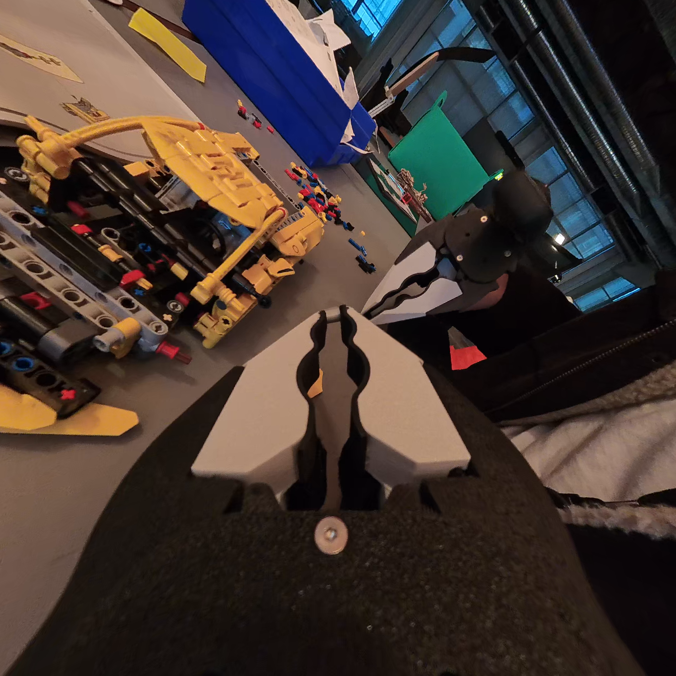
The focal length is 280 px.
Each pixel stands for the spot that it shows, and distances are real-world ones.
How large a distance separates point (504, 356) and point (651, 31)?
546.9 centimetres

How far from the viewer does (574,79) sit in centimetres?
423.9

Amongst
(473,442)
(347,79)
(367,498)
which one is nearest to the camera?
(473,442)

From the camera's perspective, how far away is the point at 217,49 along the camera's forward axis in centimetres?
41.7

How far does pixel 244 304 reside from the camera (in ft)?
0.529

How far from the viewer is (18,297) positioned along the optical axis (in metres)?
0.100

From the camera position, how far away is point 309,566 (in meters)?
0.046

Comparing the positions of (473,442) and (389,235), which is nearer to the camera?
(473,442)

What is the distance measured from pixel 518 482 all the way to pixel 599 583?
0.189 metres

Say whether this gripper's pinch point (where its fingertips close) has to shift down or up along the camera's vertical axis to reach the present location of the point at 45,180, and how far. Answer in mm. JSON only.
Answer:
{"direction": "up", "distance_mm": 62}

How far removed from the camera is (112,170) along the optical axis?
0.449 feet

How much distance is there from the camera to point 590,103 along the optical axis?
429.0cm

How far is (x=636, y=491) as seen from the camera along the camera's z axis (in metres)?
0.193

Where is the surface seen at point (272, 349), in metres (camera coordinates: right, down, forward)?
(-0.024, 0.004, 0.102)

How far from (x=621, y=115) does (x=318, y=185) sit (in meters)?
5.862

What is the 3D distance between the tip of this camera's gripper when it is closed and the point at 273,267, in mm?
63

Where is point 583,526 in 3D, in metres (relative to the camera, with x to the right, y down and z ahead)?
(0.163, 0.126, 0.189)

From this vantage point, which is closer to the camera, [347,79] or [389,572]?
[389,572]

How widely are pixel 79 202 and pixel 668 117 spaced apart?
6056 mm

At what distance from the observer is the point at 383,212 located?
26.77 inches

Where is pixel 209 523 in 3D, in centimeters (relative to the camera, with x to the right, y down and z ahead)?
(-2.3, 3.3, 5.1)

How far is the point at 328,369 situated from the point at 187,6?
21.94 inches

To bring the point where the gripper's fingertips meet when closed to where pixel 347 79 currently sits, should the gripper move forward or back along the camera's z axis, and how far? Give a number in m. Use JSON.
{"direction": "forward", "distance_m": 0.270}

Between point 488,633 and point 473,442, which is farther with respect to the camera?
point 473,442

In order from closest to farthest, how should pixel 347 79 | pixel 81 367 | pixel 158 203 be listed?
pixel 81 367
pixel 158 203
pixel 347 79

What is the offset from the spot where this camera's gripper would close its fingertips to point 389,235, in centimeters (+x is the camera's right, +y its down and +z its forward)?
(10.9, -20.3, 45.0)

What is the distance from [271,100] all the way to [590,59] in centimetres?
571.8
